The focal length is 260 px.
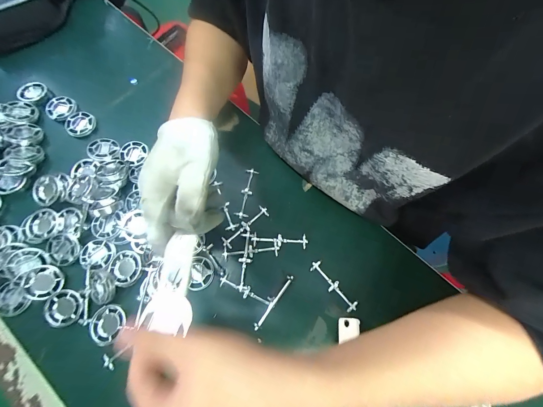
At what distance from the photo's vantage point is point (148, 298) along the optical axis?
0.294 m

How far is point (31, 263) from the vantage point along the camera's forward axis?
303mm

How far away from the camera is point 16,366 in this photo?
291 millimetres

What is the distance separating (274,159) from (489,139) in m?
0.257

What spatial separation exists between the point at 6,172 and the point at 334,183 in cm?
42.9

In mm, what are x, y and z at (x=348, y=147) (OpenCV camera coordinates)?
(87, -64, 295)

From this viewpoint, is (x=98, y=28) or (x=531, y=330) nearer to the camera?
(x=531, y=330)

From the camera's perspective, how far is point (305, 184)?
1.201 feet

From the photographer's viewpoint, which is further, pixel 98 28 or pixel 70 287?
pixel 98 28

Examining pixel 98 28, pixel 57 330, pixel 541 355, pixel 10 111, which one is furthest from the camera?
pixel 98 28

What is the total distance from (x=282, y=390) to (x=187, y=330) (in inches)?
3.27

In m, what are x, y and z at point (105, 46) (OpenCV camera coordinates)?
(-0.326, -0.308, 0.512)

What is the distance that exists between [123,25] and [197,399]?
2.184 feet

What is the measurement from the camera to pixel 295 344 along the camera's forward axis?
30.1 centimetres

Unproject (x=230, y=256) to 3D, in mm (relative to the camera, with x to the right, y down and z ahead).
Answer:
(-51, 67, 328)

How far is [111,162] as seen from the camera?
35.2 cm

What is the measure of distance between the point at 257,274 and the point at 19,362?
0.282 meters

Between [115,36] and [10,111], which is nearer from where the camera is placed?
[10,111]

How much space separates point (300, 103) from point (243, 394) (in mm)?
255

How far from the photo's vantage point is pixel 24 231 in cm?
32.5

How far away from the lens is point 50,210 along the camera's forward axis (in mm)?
325

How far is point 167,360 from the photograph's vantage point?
7.50 inches

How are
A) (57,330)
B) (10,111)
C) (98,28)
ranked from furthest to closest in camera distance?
(98,28) → (10,111) → (57,330)
